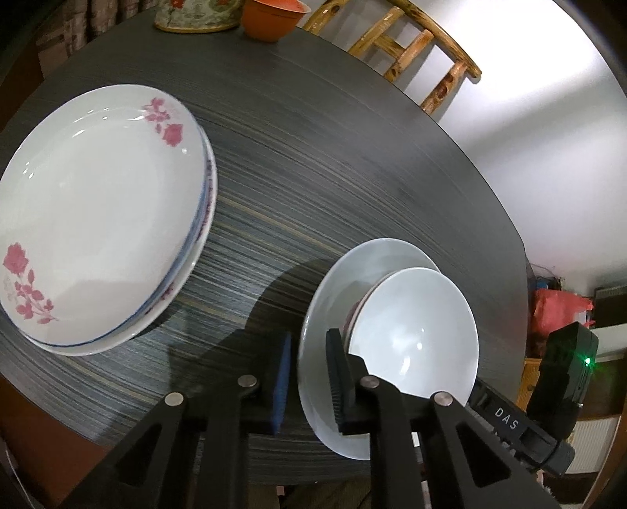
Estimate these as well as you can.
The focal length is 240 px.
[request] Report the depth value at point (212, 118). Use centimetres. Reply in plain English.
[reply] The z-distance from the camera to point (212, 118) is 16.8 cm.
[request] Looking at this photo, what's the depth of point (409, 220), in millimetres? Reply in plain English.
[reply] In camera coordinates, point (409, 220) has a depth of 258 mm.
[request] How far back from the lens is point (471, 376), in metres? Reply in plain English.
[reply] The estimated depth of point (471, 376) from the camera is 0.135 m.
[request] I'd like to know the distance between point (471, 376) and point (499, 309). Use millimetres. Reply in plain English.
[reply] The estimated distance from point (499, 309) to point (471, 376) is 362 mm.
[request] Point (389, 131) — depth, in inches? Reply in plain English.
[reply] From the lens, point (389, 131) is about 11.0 in away.
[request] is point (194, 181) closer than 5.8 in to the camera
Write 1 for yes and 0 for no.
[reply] 1
